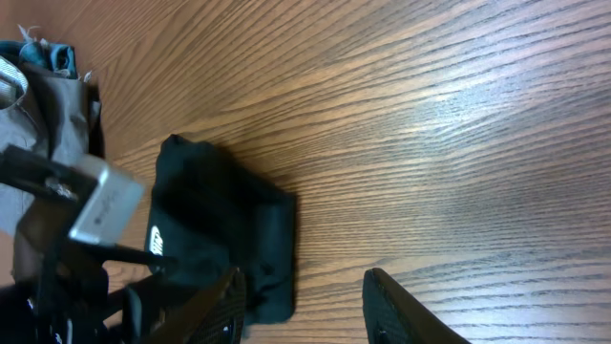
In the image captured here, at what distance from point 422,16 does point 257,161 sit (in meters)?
0.185

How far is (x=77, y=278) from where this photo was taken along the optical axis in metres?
0.164

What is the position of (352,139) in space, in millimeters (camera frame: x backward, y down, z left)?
(-248, -25, -40)

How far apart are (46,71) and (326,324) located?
49.1 centimetres

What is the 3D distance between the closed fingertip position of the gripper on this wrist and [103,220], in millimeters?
138

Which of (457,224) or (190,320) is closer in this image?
(190,320)

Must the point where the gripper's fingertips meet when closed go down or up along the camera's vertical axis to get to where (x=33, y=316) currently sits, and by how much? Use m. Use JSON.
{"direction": "down", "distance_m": 0.037}

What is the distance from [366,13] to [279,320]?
0.937ft

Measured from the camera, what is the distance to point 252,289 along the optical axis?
0.289m

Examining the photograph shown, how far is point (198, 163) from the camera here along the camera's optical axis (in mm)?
287

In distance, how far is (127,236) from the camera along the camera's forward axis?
45.9 centimetres

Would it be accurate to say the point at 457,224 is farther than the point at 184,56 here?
No

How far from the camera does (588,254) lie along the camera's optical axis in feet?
0.592

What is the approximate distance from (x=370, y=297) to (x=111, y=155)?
473mm

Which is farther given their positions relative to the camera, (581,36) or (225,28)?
(225,28)

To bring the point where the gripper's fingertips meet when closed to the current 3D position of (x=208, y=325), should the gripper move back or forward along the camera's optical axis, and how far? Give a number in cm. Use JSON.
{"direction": "back", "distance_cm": 3.0}

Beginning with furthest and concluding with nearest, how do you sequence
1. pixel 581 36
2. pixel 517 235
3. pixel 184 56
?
pixel 184 56 → pixel 517 235 → pixel 581 36

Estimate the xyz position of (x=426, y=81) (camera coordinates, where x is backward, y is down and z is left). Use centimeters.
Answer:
(-21.3, -6.1, -8.5)

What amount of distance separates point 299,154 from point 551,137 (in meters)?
0.178

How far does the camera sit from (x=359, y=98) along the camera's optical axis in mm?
240

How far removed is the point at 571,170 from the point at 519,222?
41 mm

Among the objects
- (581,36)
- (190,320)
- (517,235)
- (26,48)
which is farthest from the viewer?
(26,48)

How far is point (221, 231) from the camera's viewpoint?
28.8cm

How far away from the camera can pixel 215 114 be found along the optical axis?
1.063ft

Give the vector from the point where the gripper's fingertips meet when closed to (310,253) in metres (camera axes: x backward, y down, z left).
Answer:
(-0.192, 0.042, -0.008)

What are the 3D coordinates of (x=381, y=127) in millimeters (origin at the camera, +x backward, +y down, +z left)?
(-234, -33, -60)

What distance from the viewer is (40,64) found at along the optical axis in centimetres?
43.4
